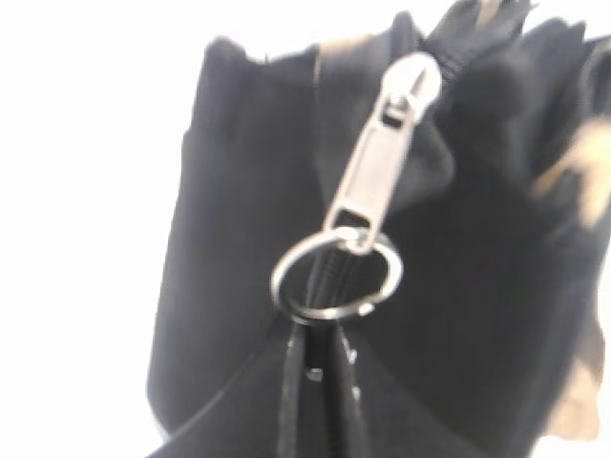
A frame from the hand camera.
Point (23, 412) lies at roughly 23cm from the camera.
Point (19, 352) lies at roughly 25cm from the camera.
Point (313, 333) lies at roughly 10cm from the camera.
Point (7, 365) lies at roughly 25cm from the camera.
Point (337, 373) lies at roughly 9cm from the camera.
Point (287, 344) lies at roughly 9cm from the camera.
